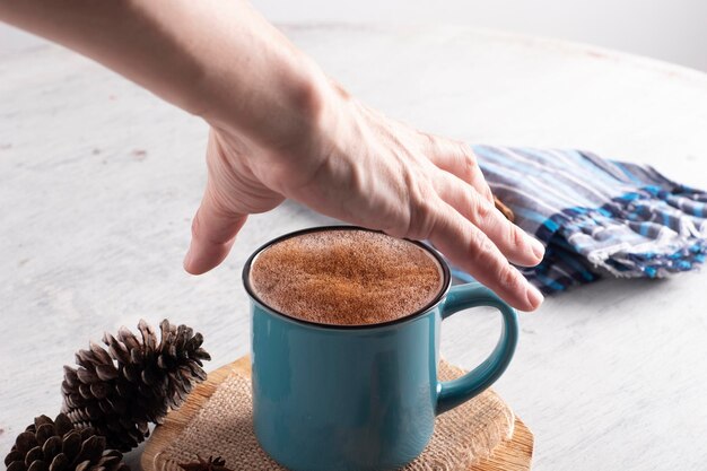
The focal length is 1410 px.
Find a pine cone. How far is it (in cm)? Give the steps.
Location: (132, 381)
Opposite edges: (69, 418), (202, 340)
Apparent size = sqrt((202 - 69)^2 + (418 - 340)^2) = 154 px
Real size: about 6.6 cm
Distance from the camera = focal length * real size / apparent size = 1410 * 6.6 / 154 = 60.4 cm
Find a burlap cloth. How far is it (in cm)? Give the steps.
Location: (244, 448)
Opposite edges: (159, 455), (512, 428)
Apparent size = sqrt((512 - 159)^2 + (455 - 428)^2) = 354 px
Real size: about 15.3 cm
Distance from the camera = focal length * real size / apparent size = 1410 * 15.3 / 354 = 60.9 cm
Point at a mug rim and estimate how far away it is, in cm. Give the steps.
Location: (348, 326)
Opposite edges: (242, 275), (450, 286)
Apparent size = sqrt((450 - 242)^2 + (286 - 275)^2) = 208 px
Real size: about 8.5 cm
Distance from the camera = focal length * real size / apparent size = 1410 * 8.5 / 208 = 57.6 cm
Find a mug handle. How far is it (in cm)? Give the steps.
Location: (494, 359)
Opposite edges: (465, 401), (489, 289)
Apparent size = sqrt((489 - 465)^2 + (401 - 289)^2) = 115 px
Real size: about 4.8 cm
Distance from the camera = focal length * real size / apparent size = 1410 * 4.8 / 115 = 58.9 cm
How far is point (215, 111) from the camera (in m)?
0.510
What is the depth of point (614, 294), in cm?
76.6
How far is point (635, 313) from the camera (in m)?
0.747
